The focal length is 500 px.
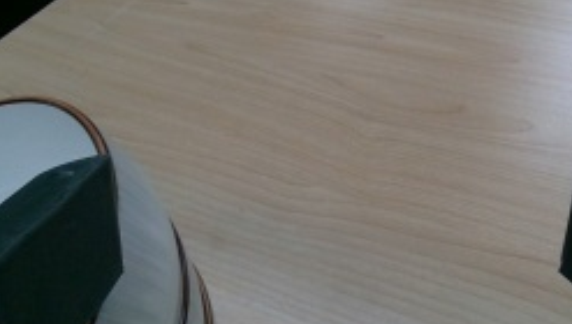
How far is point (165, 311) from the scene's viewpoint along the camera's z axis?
0.437ft

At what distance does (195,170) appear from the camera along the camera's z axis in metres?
0.309

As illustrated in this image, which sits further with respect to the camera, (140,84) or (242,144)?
(140,84)

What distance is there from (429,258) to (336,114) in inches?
4.60

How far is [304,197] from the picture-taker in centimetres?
28.6

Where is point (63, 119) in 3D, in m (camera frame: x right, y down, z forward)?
(-0.060, -0.012, 0.137)

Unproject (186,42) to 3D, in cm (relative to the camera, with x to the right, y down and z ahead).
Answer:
(-8.0, -9.6, 40.2)

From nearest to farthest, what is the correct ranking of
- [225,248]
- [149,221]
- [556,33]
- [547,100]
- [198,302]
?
[149,221]
[198,302]
[225,248]
[547,100]
[556,33]

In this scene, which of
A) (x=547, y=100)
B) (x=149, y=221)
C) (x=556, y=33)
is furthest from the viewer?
(x=556, y=33)

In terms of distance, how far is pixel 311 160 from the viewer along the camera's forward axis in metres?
0.304

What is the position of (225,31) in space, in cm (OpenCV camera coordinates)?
(-4.9, -10.6, 40.7)

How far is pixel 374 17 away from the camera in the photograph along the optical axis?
0.400 meters

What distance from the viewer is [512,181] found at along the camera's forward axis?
0.278 meters

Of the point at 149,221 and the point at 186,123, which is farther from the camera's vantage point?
the point at 186,123

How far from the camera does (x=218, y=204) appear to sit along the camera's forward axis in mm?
289

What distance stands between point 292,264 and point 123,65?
0.223 metres

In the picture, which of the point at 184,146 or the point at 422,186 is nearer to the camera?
the point at 422,186

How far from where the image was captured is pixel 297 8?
42.0 cm

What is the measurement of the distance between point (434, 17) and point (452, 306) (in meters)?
0.245

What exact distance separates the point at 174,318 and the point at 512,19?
35.3 centimetres

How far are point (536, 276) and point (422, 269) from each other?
0.176ft

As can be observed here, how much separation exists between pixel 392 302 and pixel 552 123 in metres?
0.159

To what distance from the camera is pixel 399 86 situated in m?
0.341
